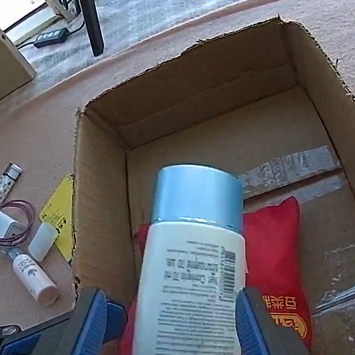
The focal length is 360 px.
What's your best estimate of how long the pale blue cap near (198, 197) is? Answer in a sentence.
From one end to the other, the pale blue cap near (198, 197) is roughly 4 cm.
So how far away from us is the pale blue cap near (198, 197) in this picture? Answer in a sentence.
The depth at the pale blue cap near (198, 197) is 16 cm.
